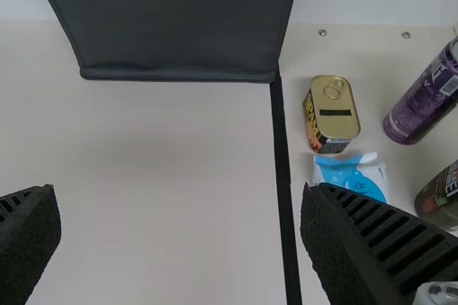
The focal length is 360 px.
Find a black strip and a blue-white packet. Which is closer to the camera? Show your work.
Black strip: at (278, 112), depth ≈ 52.1 cm
Blue-white packet: at (362, 174), depth ≈ 42.2 cm
Comparison: 42.2 < 52.1
Closer: blue-white packet
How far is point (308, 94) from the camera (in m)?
0.492
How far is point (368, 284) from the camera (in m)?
0.071
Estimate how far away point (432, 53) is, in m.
0.576
